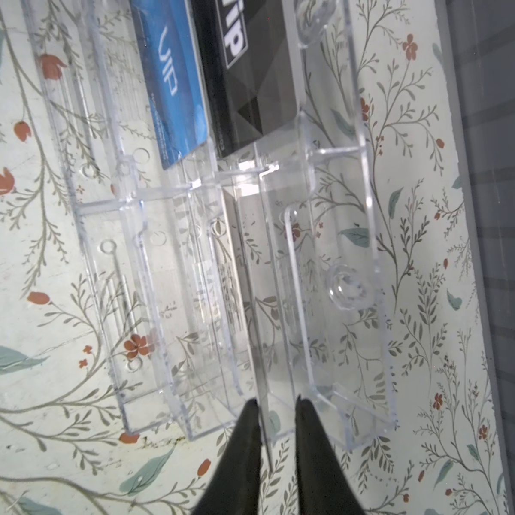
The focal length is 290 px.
shift to point the gripper at the black VIP credit card: 15 millimetres to the left, 107 millimetres up
the black VIP credit card approach depth from the fingertips: 53 millimetres
